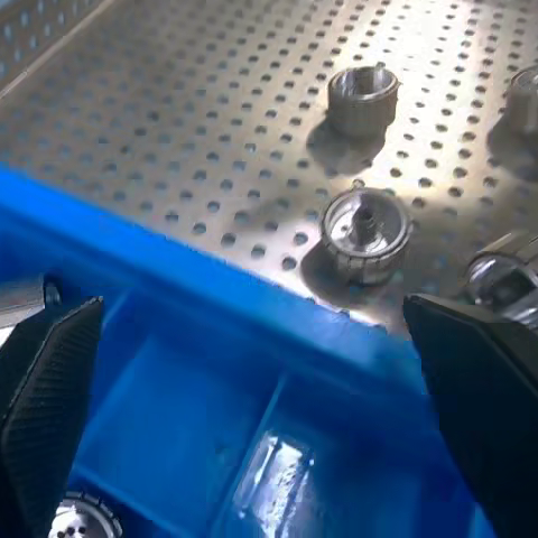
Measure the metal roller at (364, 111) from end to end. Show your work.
Actual size ≈ 3.8 cm
Edges: (364, 67), (364, 136)
Apparent size = 136 − 67 = 69 px
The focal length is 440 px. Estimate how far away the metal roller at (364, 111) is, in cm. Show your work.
Distance = focal length × actual size / apparent size = 440 × 3.8 / 69 = 24.2 cm
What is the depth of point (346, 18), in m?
0.309
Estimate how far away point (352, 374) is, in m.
0.113
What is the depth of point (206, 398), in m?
0.154
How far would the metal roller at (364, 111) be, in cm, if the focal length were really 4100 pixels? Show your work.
Distance = focal length × actual size / apparent size = 4100 × 3.8 / 69 = 225.8 cm
